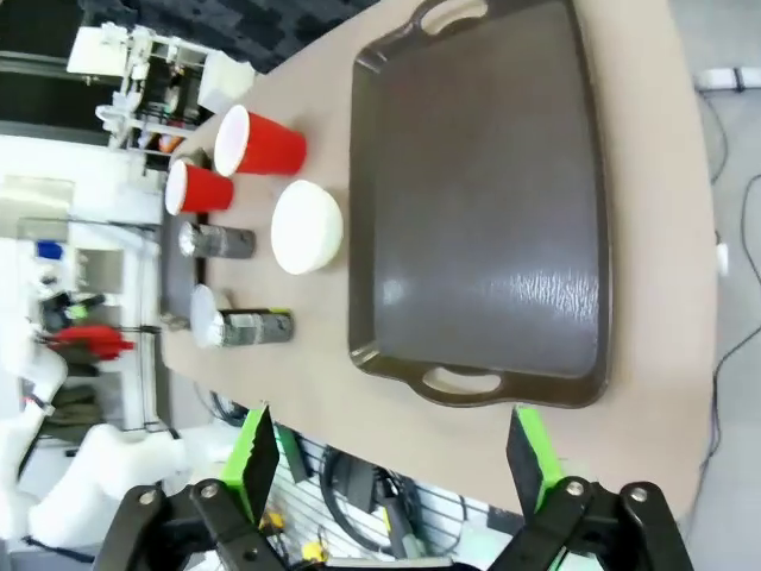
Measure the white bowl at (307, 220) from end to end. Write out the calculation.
Real size ≈ 10.9 cm
Edges: (307, 181), (307, 271)
Apparent size = 271 - 181 = 90 px
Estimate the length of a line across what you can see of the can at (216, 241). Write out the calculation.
Real size ≈ 4.7 cm
Edges: (215, 256), (218, 226)
Apparent size = sqrt((218 - 215)^2 + (256 - 226)^2) = 30 px
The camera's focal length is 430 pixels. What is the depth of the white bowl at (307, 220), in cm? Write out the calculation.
Depth = focal length * real size / apparent size = 430 * 10.9 / 90 = 52.1 cm
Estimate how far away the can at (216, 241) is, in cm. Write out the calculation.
Depth = focal length * real size / apparent size = 430 * 4.7 / 30 = 67.4 cm
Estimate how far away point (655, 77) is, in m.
0.267
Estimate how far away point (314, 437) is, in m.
0.572
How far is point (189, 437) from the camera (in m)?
0.931
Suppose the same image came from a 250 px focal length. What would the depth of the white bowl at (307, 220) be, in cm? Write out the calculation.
Depth = focal length * real size / apparent size = 250 * 10.9 / 90 = 30.3 cm
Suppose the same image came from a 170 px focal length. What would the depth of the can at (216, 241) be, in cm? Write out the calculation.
Depth = focal length * real size / apparent size = 170 * 4.7 / 30 = 26.6 cm
